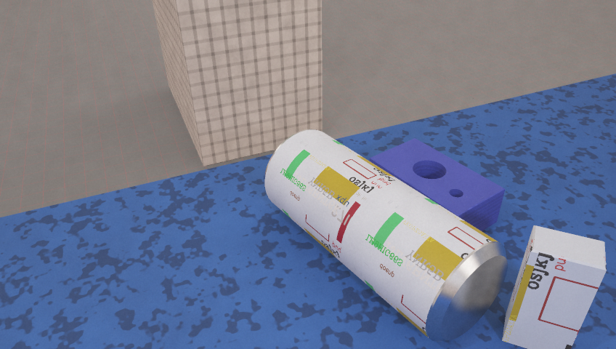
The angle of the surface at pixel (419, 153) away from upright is 90 degrees.
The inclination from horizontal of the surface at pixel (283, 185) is 69 degrees.
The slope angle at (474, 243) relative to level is 4 degrees.
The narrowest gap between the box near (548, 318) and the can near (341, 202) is 0.5 cm.
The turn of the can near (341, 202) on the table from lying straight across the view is 53 degrees.
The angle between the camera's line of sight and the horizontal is 35 degrees.
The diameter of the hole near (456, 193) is 0.8 cm.
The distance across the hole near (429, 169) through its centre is 2.0 cm.
